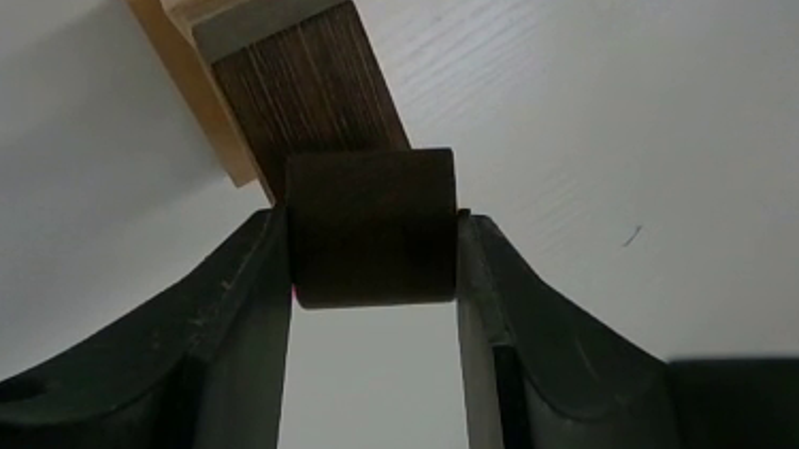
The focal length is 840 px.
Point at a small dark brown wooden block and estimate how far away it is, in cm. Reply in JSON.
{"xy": [371, 215], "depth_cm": 14.7}
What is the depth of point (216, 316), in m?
0.09
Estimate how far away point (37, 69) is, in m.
0.24
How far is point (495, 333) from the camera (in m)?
0.09
